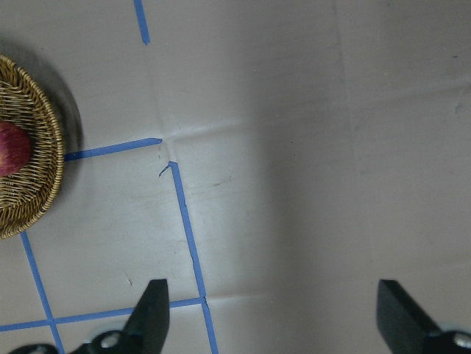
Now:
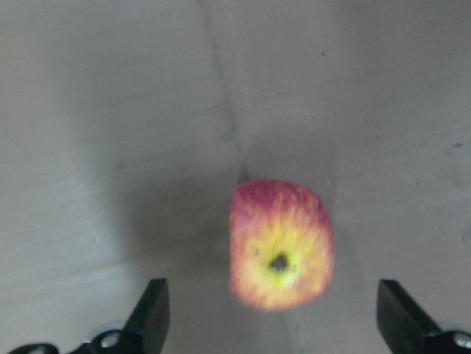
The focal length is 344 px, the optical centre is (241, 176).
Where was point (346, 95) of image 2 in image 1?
[395, 14]
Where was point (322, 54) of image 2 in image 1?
out of view
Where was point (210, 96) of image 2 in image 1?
[325, 11]
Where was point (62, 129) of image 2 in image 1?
[246, 25]
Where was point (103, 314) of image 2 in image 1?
[252, 132]
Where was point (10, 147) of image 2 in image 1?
[217, 34]
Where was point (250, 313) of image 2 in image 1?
[333, 136]
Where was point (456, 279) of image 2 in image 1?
[448, 122]
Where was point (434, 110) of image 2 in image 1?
[441, 25]
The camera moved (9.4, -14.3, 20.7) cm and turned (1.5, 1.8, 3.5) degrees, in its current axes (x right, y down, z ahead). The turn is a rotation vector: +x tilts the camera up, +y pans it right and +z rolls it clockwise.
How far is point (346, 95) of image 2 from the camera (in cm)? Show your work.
Match in image 1: (395, 14)
Lens distortion: small
With the camera's turn undone = (395, 14) rotated by (-1.5, -1.8, -3.5) degrees = (371, 18)
Shift in y = 18 - 95 = -77 px
Pixels from centre = 18 - 176 = -158 px
Depth = (focal length * move down - pixels from centre * move ahead) / shift = (344 * (-14.3) - (-158) * 20.7) / (-77) = (-4919.2 - (-3270.6)) / (-77) = -1648.6 / (-77) = 21.4 cm
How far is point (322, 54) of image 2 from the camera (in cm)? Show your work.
Match in image 1: out of view, so can't triangulate
Depth by eye ~ 20.6 cm
